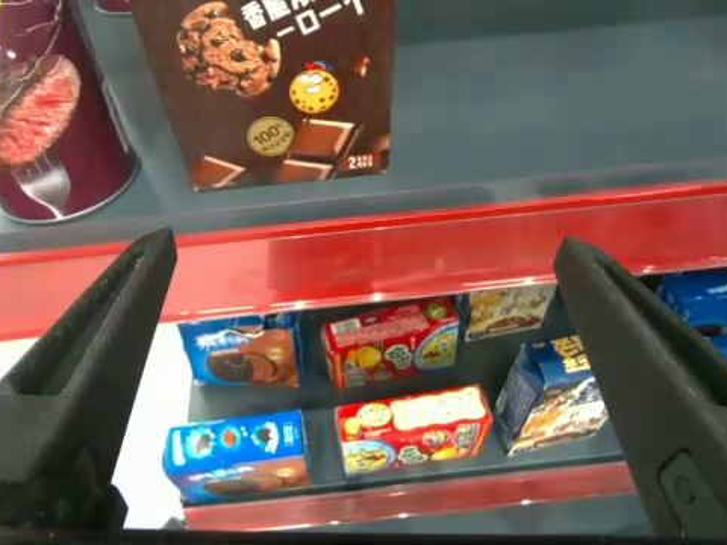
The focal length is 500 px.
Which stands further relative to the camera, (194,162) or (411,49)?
(411,49)

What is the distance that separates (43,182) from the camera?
0.625 ft

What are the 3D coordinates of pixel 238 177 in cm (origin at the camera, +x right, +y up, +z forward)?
(-5.3, 4.0, 20.8)

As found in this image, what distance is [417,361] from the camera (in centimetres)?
56.0

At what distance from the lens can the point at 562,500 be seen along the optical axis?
1.776 ft

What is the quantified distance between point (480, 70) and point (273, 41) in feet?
0.49

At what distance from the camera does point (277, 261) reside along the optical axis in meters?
0.21

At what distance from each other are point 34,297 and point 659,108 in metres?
0.30

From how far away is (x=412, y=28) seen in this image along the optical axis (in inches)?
12.23

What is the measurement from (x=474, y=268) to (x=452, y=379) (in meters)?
0.38

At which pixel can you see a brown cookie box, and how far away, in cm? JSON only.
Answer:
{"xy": [273, 84], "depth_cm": 17.9}

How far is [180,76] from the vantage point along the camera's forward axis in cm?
17.2

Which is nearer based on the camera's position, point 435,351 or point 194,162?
point 194,162

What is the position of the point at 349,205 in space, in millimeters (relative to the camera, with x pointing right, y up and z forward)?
(-6, 28, 209)

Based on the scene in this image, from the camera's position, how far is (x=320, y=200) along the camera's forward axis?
207 millimetres

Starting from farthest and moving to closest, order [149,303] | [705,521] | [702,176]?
[702,176], [149,303], [705,521]

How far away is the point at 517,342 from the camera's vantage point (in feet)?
2.00

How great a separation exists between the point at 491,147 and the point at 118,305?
0.18 metres

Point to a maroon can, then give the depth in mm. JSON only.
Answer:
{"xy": [14, 105], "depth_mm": 169}
